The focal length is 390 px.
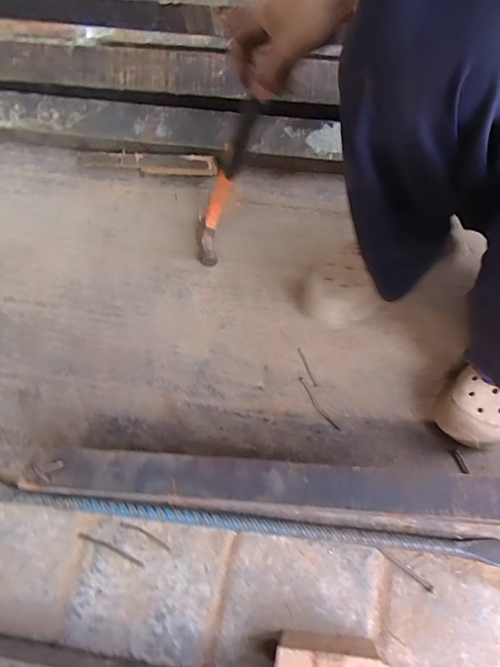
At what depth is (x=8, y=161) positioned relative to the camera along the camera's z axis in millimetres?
907

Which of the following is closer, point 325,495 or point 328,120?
point 325,495

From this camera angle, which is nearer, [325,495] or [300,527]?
[325,495]

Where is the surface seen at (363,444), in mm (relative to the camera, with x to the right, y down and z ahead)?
(167, 163, 540)

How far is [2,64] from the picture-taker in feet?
2.68

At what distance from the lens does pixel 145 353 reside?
2.189ft

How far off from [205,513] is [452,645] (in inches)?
13.59

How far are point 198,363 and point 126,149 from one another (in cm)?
45.5

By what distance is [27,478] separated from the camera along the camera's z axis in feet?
1.57

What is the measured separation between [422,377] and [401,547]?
0.812 ft

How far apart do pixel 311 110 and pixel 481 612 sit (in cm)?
80.1

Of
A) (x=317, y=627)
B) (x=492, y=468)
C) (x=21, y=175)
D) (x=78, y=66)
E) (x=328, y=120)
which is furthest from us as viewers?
(x=21, y=175)

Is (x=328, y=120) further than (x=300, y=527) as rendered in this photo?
Yes

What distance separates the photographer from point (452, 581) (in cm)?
43.9

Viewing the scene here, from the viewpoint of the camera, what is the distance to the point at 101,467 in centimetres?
46.4

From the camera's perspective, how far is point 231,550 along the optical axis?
0.50 m

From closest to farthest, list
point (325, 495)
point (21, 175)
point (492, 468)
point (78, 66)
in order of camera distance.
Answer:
point (325, 495) → point (492, 468) → point (78, 66) → point (21, 175)

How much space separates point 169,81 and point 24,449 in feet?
2.14

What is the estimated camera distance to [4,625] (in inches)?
20.24

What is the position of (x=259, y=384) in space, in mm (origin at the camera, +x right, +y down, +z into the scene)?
(19, 83, 610)

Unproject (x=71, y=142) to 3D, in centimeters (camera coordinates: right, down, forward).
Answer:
(-33.8, -36.5, 86.8)

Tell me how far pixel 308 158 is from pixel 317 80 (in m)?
0.11

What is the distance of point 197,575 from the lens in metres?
0.50
